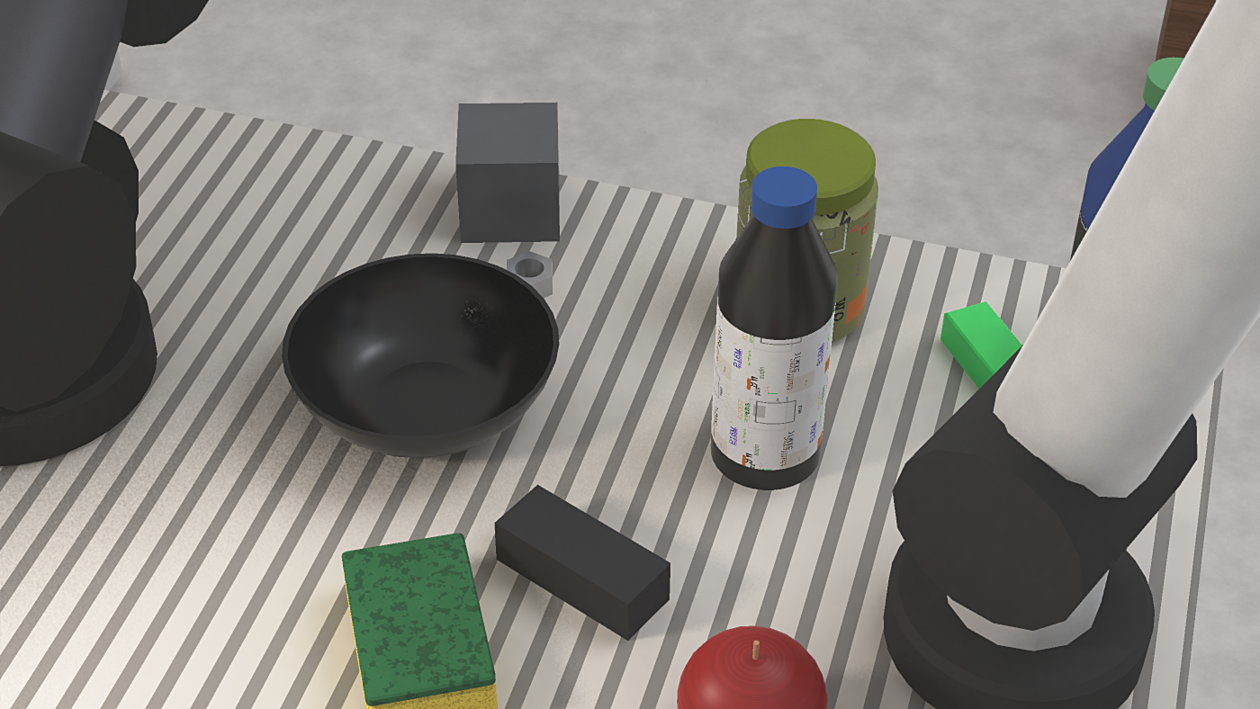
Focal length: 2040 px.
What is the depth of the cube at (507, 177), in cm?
118.3
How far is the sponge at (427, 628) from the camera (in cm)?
92.6
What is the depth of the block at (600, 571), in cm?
98.6
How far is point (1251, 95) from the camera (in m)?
0.675
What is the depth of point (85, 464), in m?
1.047
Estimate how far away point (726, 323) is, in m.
0.978
